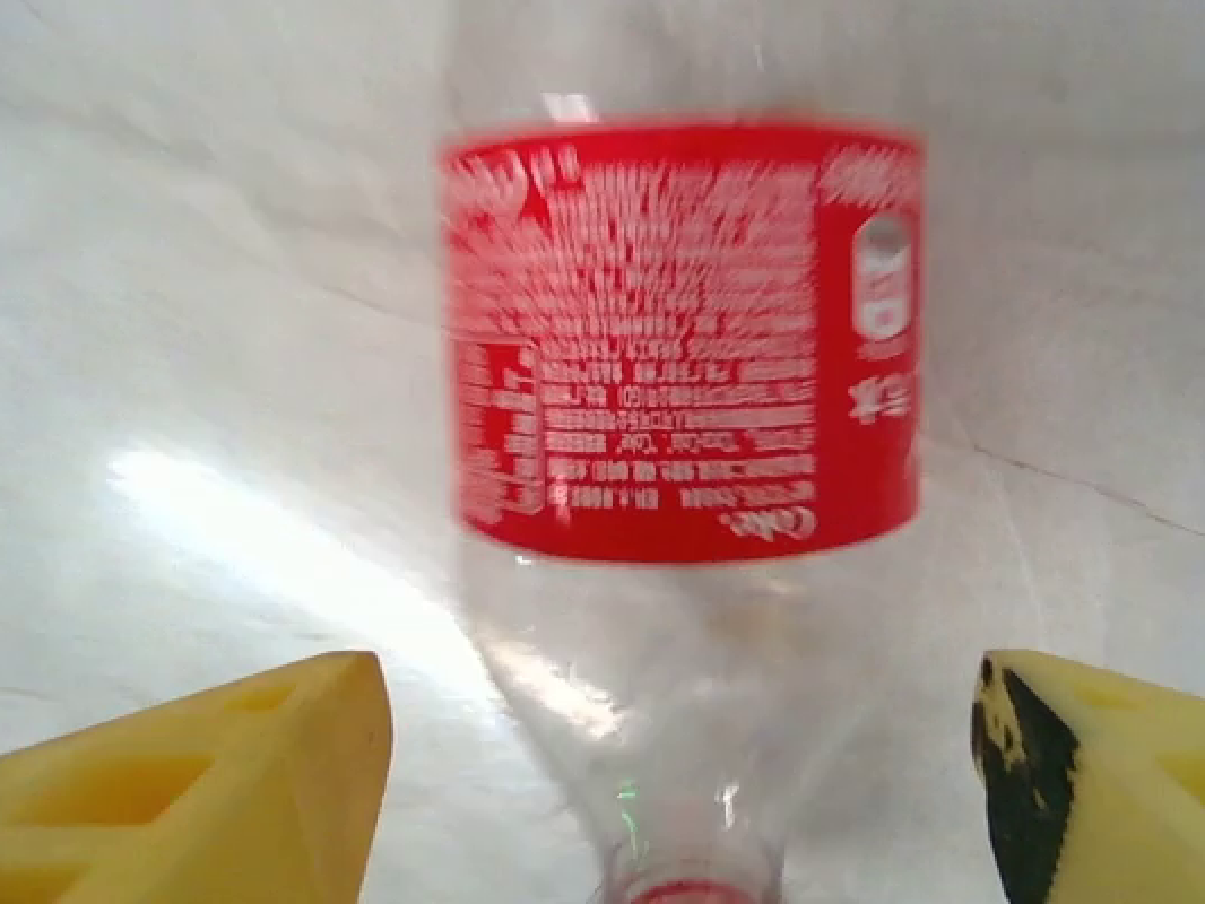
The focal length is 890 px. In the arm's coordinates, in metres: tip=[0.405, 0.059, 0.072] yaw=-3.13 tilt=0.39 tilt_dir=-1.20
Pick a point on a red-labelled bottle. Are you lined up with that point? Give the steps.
Red-labelled bottle: at (681, 337)
Going straight down, the gripper lands at: (729, 530)
Error right in the picture: about 0.000 m
Error up in the picture: about 0.037 m
Picture right, in the arm's axes = (cos(yaw), sin(yaw)) = (cos(-3.13), sin(-3.13)) = (-1.000, -0.012)
Picture up, in the arm's axes = (-sin(yaw), cos(yaw)) = (0.012, -1.000)
Move = error right * picture right + error up * picture up = 0.000 * (-1.000, -0.012) + 0.037 * (0.012, -1.000) = (0.000, -0.037) m
New position = tip + move = (0.405, 0.059) + (0.000, -0.037) = (0.405, 0.022) m
Distance to move = sqrt(0.000^2 + (-0.037)^2) = 0.037 m
Lined up (within 0.02 m)? 0.037 >= 0.02, so no
